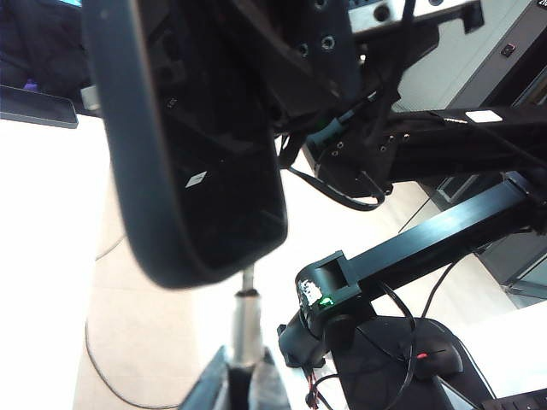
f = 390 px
Q: camera to the spot at pixel (336, 300) longer than camera to the spot at pixel (175, 258)? True or false?
A: true
Q: camera to the spot at pixel (369, 110) longer than camera to the spot at pixel (463, 230)? True or false?
A: false
Q: camera to the spot at pixel (18, 237) longer than camera to the spot at pixel (535, 66)? True or false?
A: false
Q: Report the depth value at the spot at pixel (302, 143). [cm]
A: 23.1
Q: Let me check the distance from the spot at pixel (336, 300) to the spot at pixel (175, 258). [cm]
A: 36.7
